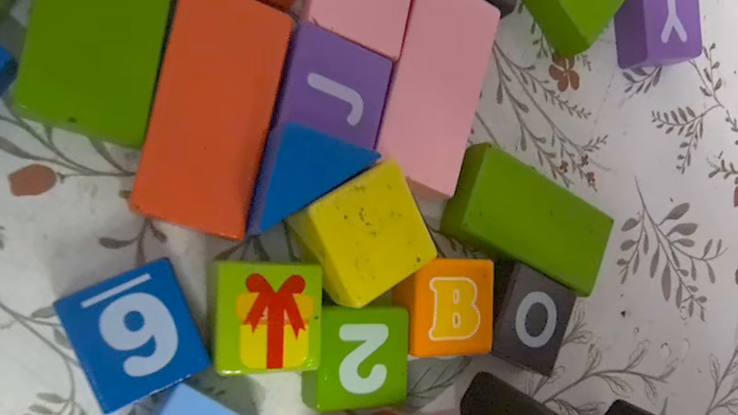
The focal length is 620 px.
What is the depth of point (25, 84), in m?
0.145
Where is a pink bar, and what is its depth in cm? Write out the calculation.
Location: (448, 45)
Edges: (394, 72), (480, 93)
Apparent size = √((480 − 394)² + (93 − 72)²) = 89 px
Actual size ≈ 2.9 cm
Depth = focal length × actual size ÷ apparent size = 620 × 2.9 ÷ 89 = 20.2 cm
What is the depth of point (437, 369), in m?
0.218
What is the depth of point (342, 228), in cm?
16.7
